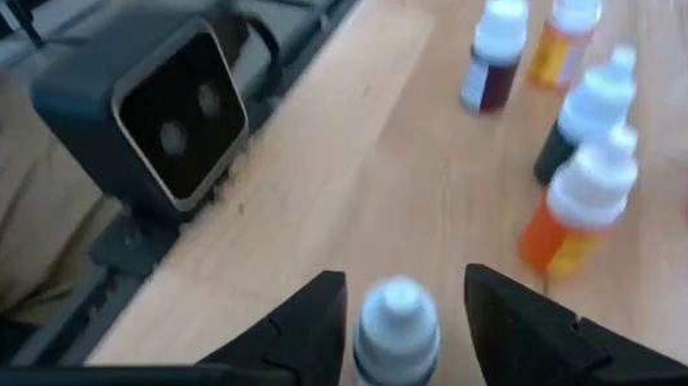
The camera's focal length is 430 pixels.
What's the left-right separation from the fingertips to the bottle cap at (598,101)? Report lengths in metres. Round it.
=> Right 0.05 metres
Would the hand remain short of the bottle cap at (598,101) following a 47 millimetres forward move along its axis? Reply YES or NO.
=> NO
